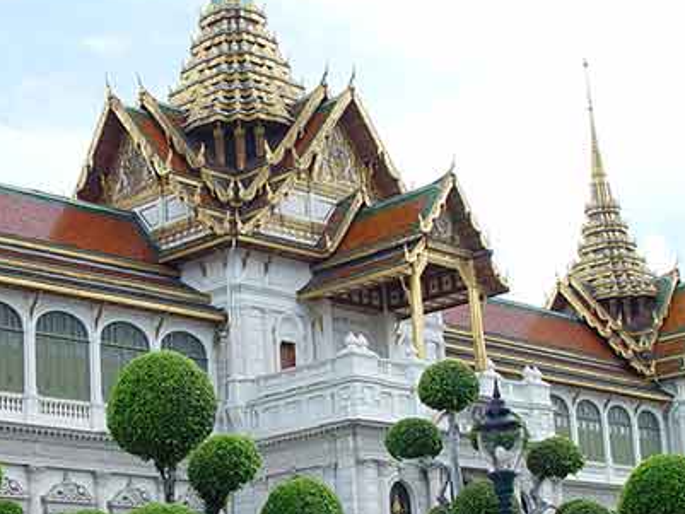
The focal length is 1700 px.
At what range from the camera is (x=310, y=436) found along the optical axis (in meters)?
42.4

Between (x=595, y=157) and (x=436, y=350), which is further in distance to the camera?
(x=595, y=157)

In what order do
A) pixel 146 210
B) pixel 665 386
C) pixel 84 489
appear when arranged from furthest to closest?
pixel 665 386 → pixel 146 210 → pixel 84 489

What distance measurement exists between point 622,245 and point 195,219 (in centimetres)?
2761

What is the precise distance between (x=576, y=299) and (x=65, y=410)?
30.6 m

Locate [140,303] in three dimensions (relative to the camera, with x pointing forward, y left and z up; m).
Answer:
(42.60, 5.08, -1.16)

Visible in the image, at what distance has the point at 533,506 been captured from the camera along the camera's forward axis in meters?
24.8

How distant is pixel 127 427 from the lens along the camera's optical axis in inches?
844

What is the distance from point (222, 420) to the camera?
145 feet

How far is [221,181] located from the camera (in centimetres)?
4743

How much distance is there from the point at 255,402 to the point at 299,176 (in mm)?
7479

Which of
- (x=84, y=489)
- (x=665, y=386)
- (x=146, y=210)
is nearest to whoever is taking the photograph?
(x=84, y=489)

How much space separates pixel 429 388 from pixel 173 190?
22.5 meters

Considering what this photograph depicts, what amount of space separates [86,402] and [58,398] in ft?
2.68

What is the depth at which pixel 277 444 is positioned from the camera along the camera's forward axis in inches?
1701

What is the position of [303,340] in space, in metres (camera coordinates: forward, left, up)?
(46.53, 1.08, -2.29)

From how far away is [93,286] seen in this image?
138 feet

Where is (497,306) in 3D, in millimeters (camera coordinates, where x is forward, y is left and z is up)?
(62300, -5650, -1811)

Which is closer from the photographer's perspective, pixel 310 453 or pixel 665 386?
pixel 310 453

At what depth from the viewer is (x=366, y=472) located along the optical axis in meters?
41.8

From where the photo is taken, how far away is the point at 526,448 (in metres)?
26.6

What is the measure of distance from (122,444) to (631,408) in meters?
41.3

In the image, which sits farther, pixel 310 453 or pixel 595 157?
pixel 595 157
